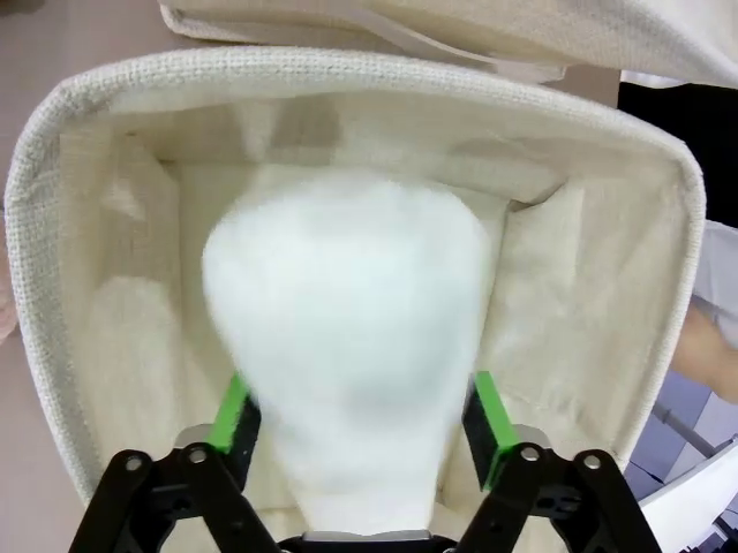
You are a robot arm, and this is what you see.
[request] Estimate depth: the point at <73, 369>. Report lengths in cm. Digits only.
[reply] 9.0
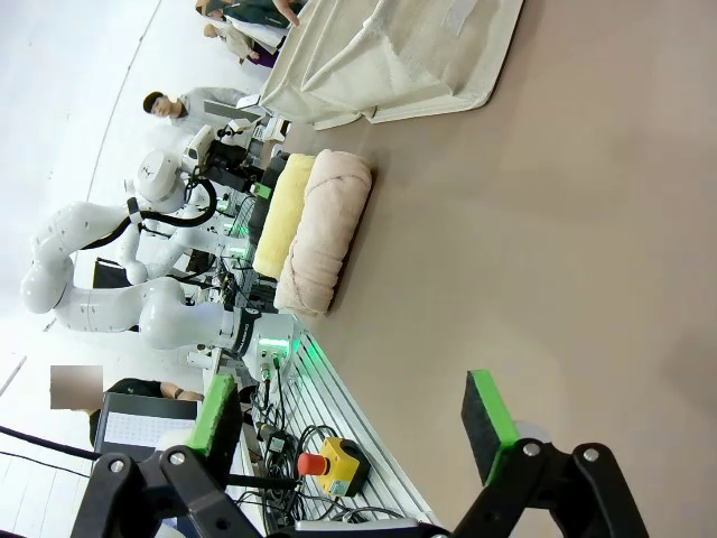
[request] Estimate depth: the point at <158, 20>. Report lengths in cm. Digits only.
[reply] 381.0
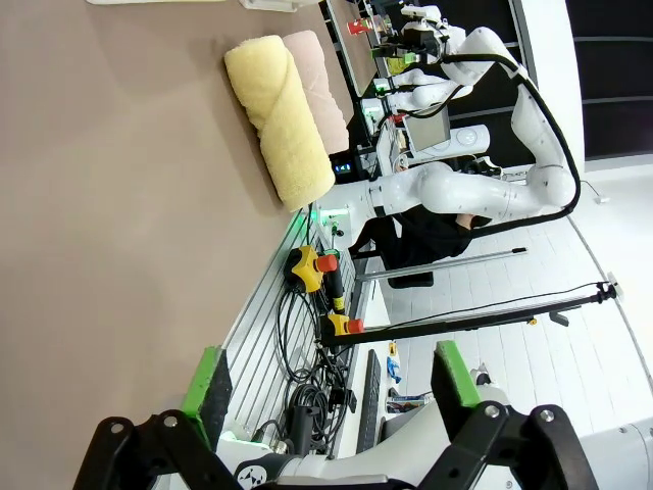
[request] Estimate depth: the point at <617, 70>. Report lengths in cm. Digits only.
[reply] 299.0
